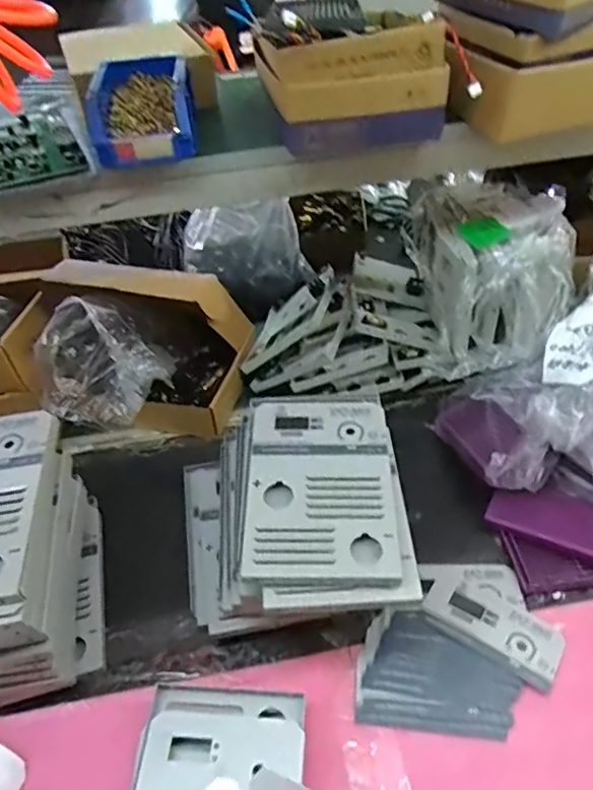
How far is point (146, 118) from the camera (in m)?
0.597
